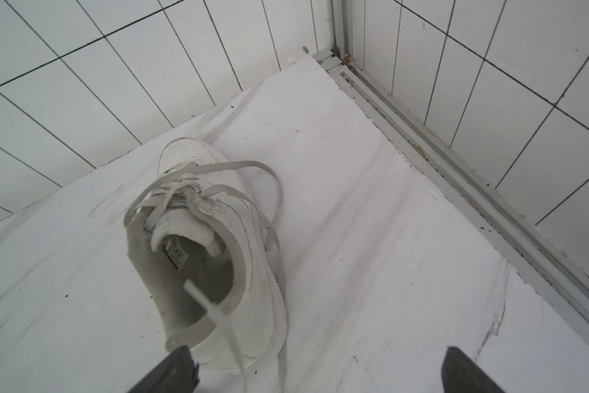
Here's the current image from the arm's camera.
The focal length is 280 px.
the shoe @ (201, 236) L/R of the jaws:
Left.
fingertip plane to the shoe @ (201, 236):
13.1 cm.
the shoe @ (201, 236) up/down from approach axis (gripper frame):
Down by 3.7 cm.
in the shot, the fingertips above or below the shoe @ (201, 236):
Below.
